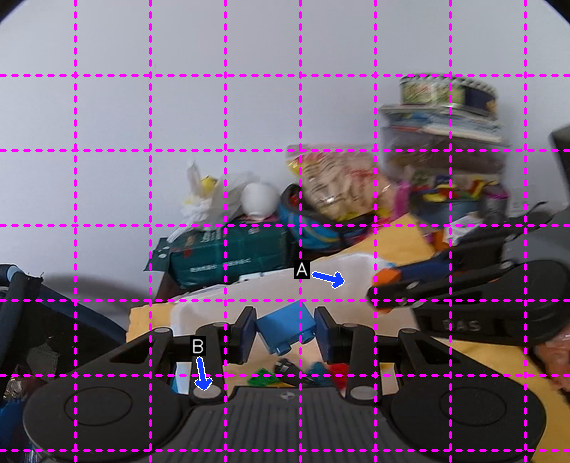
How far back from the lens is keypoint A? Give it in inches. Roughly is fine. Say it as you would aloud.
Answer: thirteen inches
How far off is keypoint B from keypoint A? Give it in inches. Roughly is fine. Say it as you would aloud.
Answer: eleven inches
